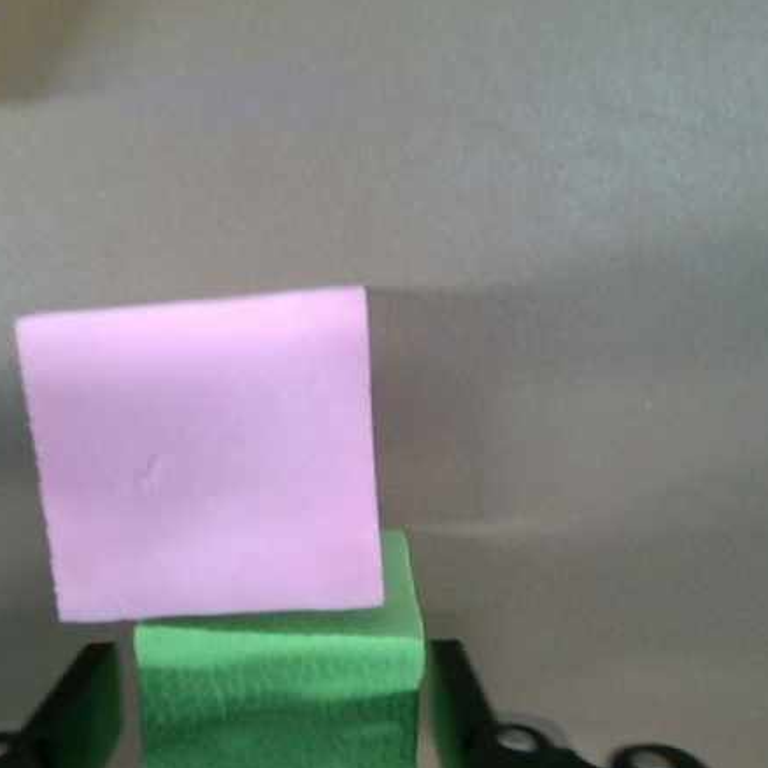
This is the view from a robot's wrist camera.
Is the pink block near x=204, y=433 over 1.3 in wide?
Yep
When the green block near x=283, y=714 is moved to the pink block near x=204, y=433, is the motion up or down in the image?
Up
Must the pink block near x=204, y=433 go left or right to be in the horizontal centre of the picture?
Right
